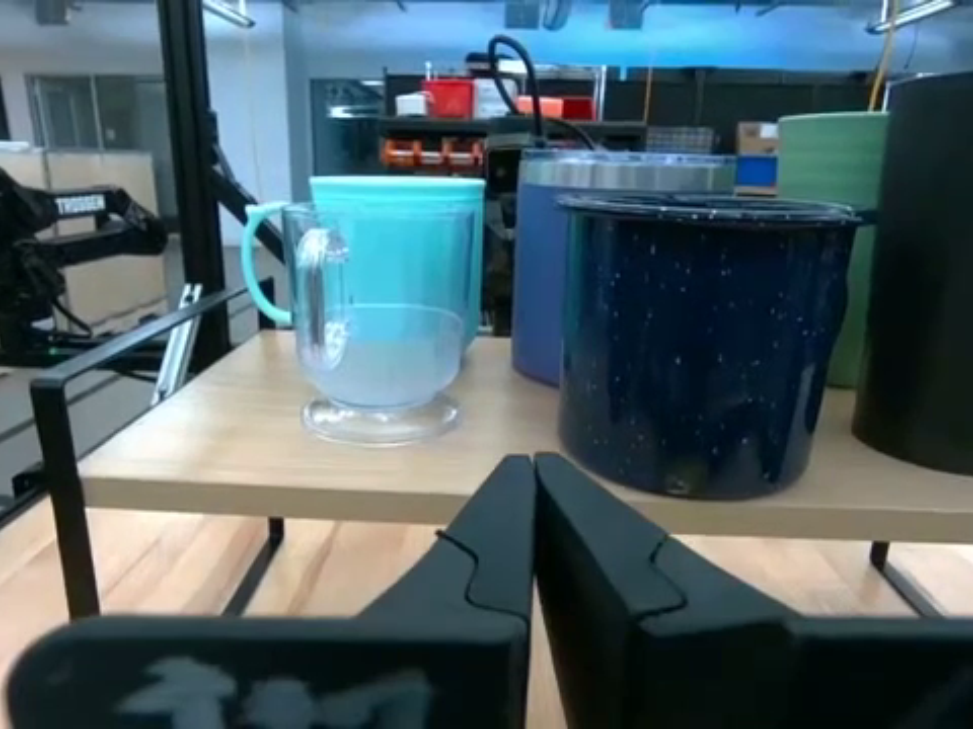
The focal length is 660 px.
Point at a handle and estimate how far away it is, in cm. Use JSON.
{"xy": [321, 250], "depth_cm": 20.3}
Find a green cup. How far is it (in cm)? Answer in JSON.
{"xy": [830, 142], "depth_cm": 27.7}
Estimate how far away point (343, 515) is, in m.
0.212
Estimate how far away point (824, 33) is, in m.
4.342
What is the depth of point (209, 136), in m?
0.707
